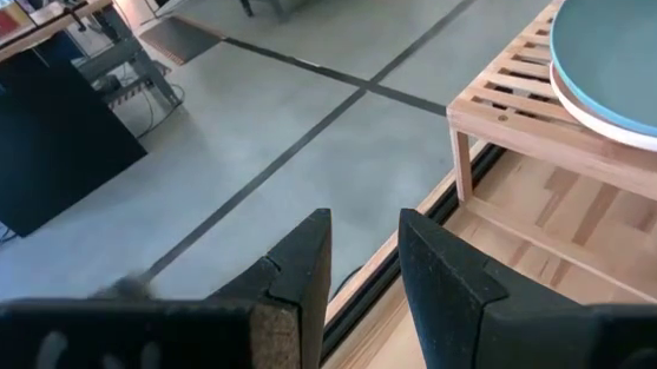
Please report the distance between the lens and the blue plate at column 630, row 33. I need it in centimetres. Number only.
33
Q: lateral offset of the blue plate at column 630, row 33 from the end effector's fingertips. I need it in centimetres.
right: 24
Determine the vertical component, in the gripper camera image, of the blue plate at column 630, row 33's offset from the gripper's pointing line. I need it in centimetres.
up: 5
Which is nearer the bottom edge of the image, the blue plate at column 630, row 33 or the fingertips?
the fingertips
